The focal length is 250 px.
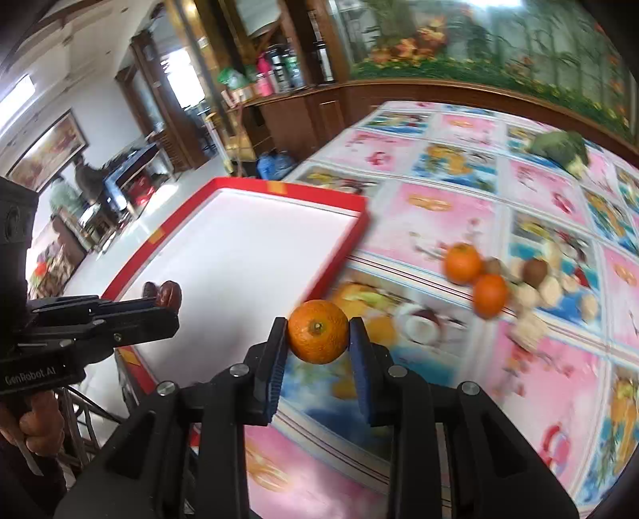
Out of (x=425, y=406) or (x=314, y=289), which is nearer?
(x=425, y=406)

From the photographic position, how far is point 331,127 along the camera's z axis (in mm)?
1361

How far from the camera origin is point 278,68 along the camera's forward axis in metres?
1.33

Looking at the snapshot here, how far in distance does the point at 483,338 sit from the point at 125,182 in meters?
3.70

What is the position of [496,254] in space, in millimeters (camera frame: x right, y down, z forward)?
(168, -8, 185)

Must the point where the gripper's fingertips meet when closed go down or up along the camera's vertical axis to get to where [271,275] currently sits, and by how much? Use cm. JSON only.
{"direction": "up", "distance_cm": 2.5}

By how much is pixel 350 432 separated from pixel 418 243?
0.17 meters

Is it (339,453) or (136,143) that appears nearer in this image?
(339,453)

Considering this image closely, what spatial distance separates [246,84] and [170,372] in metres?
1.98

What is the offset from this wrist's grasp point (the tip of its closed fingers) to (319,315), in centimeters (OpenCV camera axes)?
(0.0, -1.3, -2.1)

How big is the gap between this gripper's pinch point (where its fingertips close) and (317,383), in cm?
5.8

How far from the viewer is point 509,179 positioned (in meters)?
0.25

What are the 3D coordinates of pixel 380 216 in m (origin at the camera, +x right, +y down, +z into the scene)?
(0.069, -0.051, 0.260)

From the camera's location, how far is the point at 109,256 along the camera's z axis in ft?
7.55

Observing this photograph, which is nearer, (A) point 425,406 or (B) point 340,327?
(A) point 425,406

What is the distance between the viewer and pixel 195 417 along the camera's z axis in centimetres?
6.4

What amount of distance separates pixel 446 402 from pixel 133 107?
539.5 centimetres

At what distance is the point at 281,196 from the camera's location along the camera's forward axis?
302 millimetres

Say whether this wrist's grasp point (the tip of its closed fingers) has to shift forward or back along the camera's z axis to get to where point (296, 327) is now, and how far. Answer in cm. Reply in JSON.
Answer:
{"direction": "back", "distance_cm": 2.1}

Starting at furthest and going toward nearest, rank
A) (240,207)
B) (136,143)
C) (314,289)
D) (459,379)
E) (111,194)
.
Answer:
(136,143)
(111,194)
(240,207)
(314,289)
(459,379)

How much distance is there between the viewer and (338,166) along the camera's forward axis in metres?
0.35

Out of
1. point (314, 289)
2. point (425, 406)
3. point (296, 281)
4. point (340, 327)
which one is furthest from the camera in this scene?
point (296, 281)

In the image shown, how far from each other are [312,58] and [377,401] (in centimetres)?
169.4

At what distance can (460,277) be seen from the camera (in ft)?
0.55

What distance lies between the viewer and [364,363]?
8.3cm

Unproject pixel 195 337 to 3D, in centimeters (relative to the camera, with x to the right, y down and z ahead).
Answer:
(-11.2, 6.9, 20.1)

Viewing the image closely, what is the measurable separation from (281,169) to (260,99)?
0.57 metres
